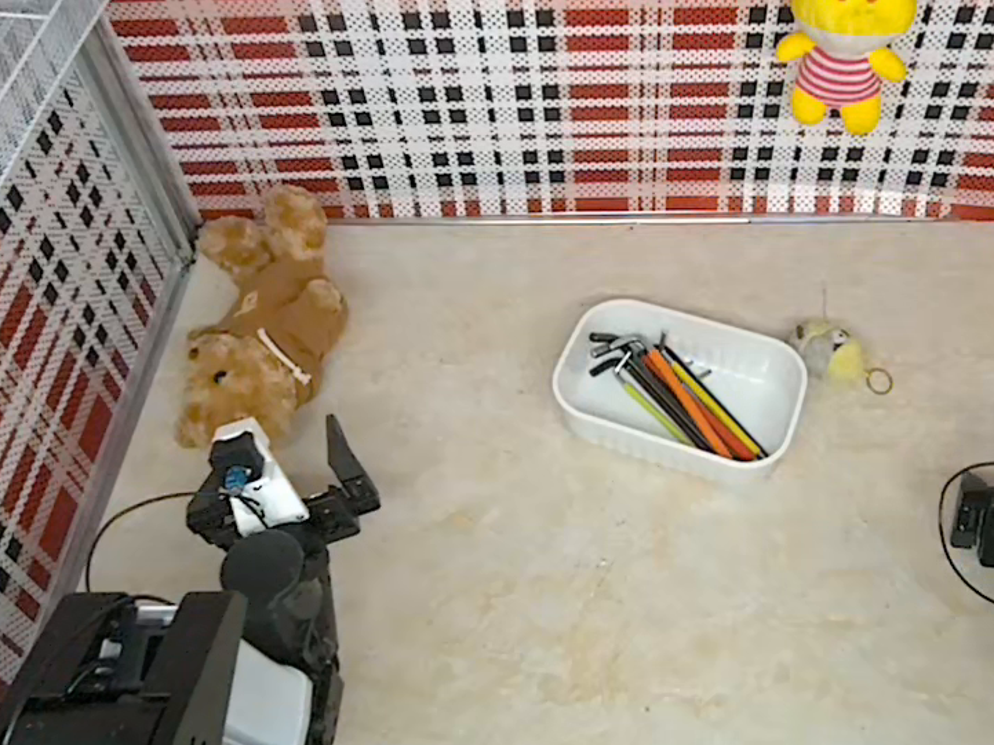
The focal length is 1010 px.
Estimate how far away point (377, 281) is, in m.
1.203
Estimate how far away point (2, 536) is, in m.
0.926
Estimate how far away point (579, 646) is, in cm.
90.5
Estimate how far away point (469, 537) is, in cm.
97.5
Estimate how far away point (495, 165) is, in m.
1.250
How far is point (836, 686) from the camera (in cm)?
88.8
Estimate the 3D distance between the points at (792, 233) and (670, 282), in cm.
18.9
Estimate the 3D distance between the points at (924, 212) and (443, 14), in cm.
63.8
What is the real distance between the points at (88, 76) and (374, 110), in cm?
29.3
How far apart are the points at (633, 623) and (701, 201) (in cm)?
56.8
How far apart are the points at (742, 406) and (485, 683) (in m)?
0.382
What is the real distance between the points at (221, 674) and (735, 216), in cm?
91.9
